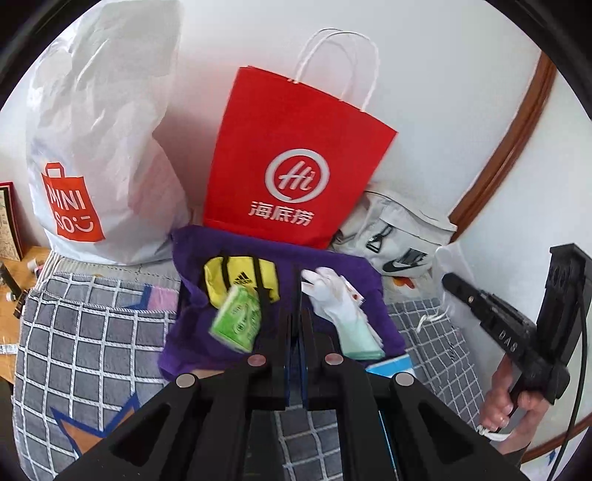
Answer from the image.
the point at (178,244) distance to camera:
275 millimetres
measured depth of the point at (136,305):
241 millimetres
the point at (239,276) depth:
314 millimetres
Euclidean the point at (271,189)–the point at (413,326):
395 millimetres
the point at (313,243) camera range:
398 millimetres
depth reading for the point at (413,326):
424 millimetres
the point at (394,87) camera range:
305 millimetres
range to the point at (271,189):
299 millimetres
